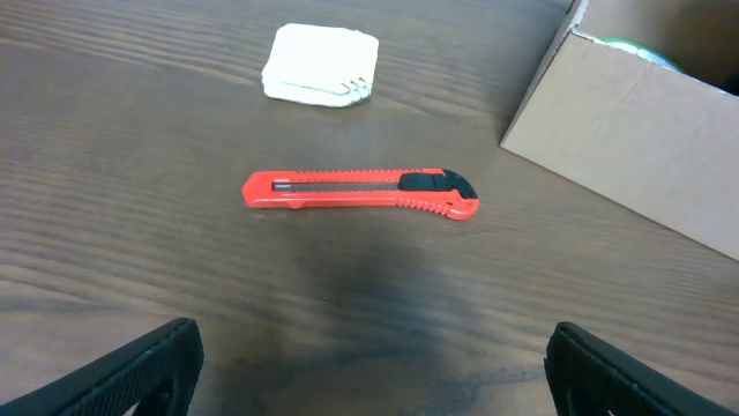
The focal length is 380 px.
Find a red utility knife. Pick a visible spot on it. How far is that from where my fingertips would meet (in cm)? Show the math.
Where the fingertips would meet: at (369, 341), depth ≈ 9.5 cm
Red utility knife: at (360, 193), depth ≈ 23.3 cm
Forward = object depth - fingertip depth = 23.3 - 9.5 = 13.8 cm
Right of the fingertips ≈ -0.7 cm
Down from the fingertips ≈ -4.3 cm
Total distance = √(forward² + right² + down²) = √(13.8² + (-0.7)² + (-4.3)²) = 14.5 cm
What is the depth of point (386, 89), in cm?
30.7
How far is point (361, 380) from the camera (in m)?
0.182
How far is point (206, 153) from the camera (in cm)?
24.5
